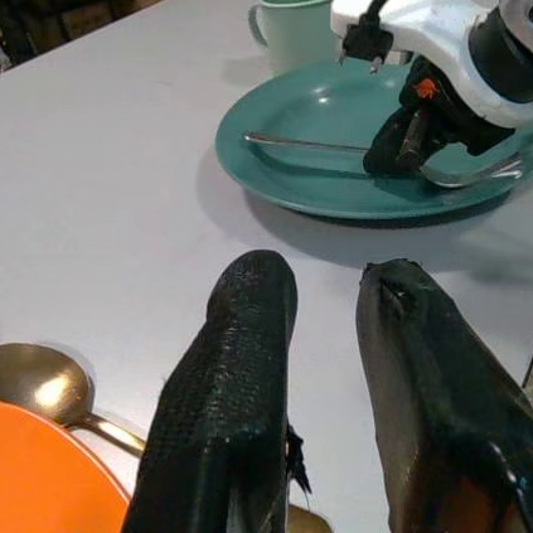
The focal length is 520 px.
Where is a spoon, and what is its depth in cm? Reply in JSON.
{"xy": [30, 376], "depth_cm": 24.1}
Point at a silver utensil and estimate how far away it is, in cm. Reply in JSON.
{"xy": [507, 168], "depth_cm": 30.7}
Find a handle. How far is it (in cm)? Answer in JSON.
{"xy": [92, 422], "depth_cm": 22.8}
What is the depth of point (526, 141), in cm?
32.0
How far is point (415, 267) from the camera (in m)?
0.08
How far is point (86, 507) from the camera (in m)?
0.19
